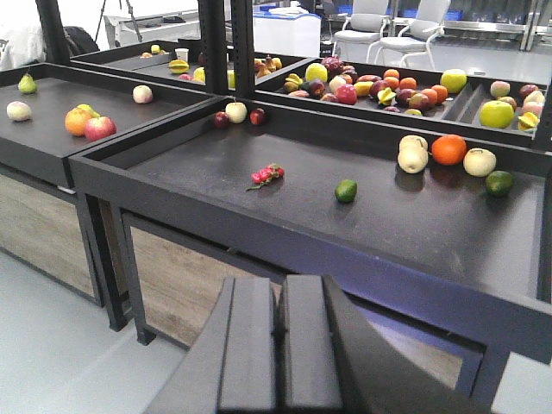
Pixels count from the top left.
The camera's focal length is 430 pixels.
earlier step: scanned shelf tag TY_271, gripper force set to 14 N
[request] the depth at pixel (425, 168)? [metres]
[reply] Pixel (425, 168) sits about 1.24 meters away.
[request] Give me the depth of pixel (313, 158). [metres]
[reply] It's roughly 1.31 meters from the lens.
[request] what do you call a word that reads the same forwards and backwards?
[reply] a word that reads the same both ways is called a palindrome.
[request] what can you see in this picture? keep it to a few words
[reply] assorted fruit, dark display tables, gripper fingers, chairs
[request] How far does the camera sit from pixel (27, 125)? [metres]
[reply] Its depth is about 1.56 meters.
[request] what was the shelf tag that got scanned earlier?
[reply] the shelf tag scanned earlier was TY_271.
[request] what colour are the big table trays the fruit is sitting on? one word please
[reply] black
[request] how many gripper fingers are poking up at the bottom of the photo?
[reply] two fingers
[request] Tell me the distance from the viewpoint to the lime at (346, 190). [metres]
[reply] Approximately 1.04 meters.
